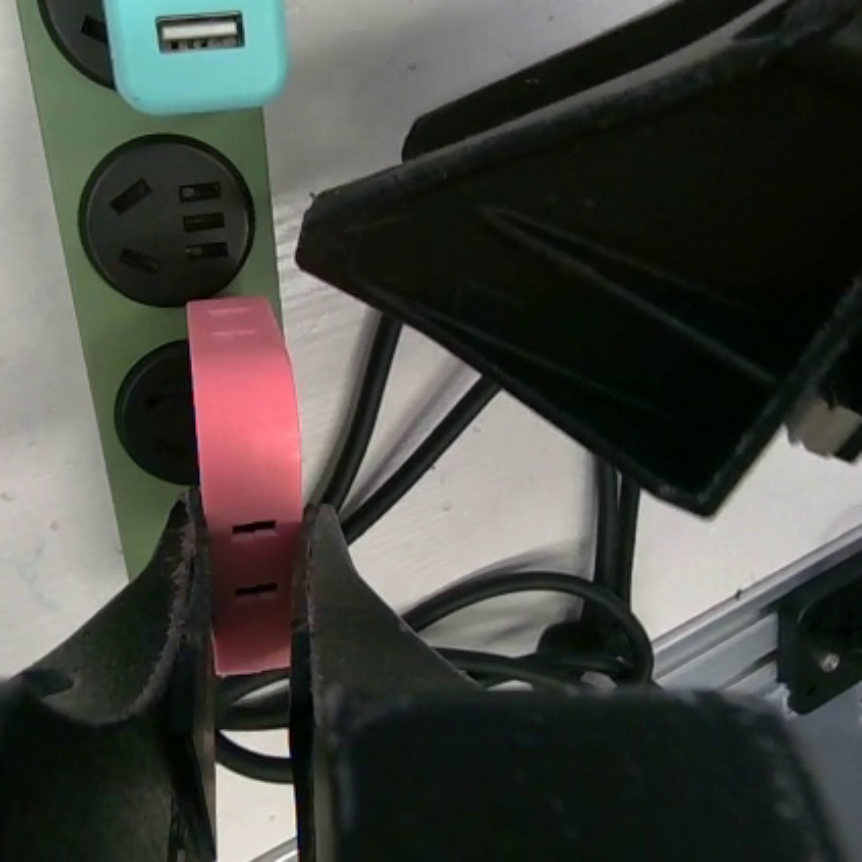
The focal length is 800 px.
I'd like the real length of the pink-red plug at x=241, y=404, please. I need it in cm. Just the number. 6.7
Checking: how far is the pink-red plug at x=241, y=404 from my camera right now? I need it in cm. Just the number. 12.4
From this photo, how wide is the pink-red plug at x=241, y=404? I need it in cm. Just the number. 1.6
